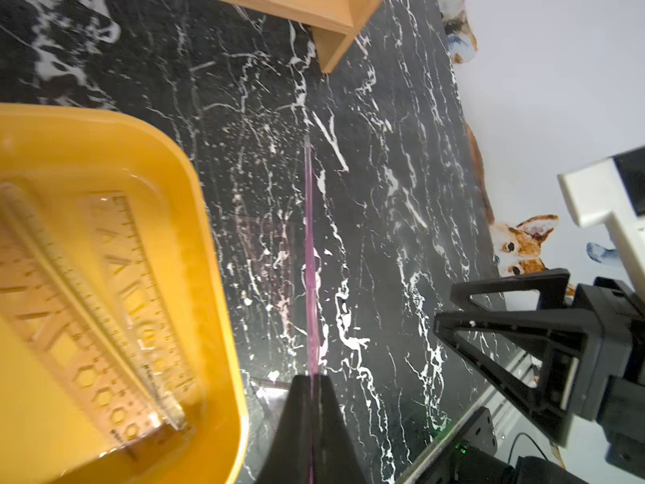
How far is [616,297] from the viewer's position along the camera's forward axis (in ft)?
0.612

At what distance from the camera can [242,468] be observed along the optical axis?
0.242 meters

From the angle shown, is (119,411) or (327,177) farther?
(327,177)

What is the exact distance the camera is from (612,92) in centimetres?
41.8

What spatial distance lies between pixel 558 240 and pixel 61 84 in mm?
706

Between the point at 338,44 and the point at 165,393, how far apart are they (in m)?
0.364

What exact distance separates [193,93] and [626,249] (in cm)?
33.9

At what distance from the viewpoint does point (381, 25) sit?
42.2 cm

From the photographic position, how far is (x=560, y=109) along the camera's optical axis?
465mm

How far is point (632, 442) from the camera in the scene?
0.156m

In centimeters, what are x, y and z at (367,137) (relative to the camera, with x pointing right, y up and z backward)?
(6.2, 13.7, -37.7)

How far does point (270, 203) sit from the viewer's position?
0.926 ft

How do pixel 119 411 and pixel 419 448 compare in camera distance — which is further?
pixel 419 448

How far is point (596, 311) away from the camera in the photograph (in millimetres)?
167

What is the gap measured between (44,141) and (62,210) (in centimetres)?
4.7

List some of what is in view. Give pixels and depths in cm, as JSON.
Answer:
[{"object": "mustard-yellow storage box", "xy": [211, 252], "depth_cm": 18.2}, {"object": "stencil ruler", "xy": [61, 301], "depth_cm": 18.0}]

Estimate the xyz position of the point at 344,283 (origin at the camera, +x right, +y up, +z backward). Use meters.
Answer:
(0.025, -0.046, -0.327)

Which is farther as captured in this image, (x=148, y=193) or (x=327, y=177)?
(x=327, y=177)
